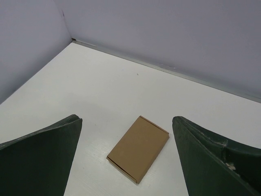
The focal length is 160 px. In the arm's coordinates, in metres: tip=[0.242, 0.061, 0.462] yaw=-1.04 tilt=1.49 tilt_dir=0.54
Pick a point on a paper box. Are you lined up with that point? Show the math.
Paper box: pixel (139, 147)
Where the gripper would land if lowered vertically: (144, 183)
Error right in the picture ~ -0.012 m
Error up in the picture ~ 0.110 m
Picture right, in the arm's axes = (cos(yaw), sin(yaw)) = (cos(-1.04), sin(-1.04)) = (0.506, -0.862)
Picture up, in the arm's axes = (-sin(yaw), cos(yaw)) = (0.862, 0.506)
Move = error right * picture right + error up * picture up = -0.012 * (0.506, -0.862) + 0.110 * (0.862, 0.506) = (0.089, 0.066) m
Goal = tip + move = (0.242, 0.061) + (0.089, 0.066) = (0.331, 0.127) m
Length of the move = sqrt(0.089**2 + 0.066**2) = 0.111 m
Lined up (within 0.02 m)? 0.111 >= 0.02, so no
